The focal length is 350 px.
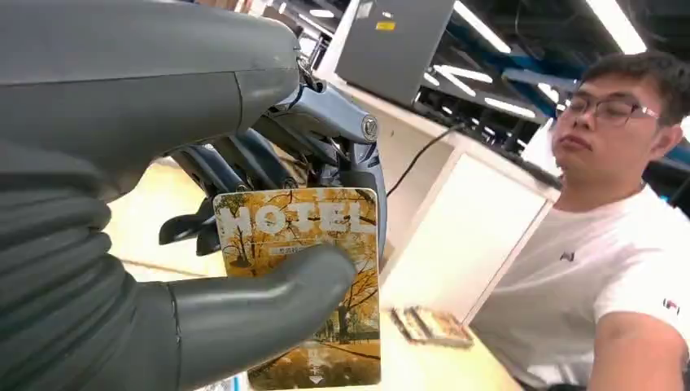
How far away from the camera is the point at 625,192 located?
1.891ft

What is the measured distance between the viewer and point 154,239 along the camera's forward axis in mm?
372

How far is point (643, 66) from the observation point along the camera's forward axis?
530 mm
